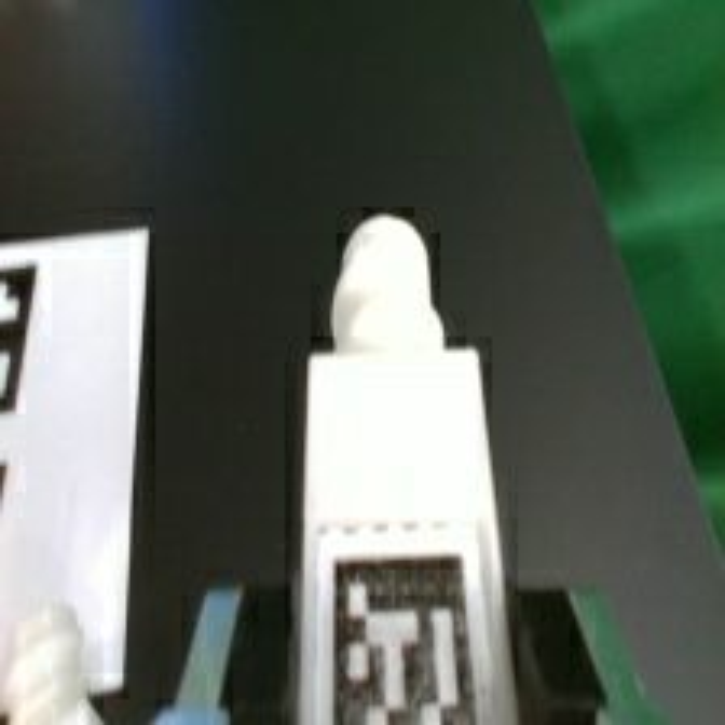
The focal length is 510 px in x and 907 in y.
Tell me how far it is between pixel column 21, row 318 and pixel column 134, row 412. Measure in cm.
6 centimetres
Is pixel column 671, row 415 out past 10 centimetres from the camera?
yep
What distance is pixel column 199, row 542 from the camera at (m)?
0.21 metres
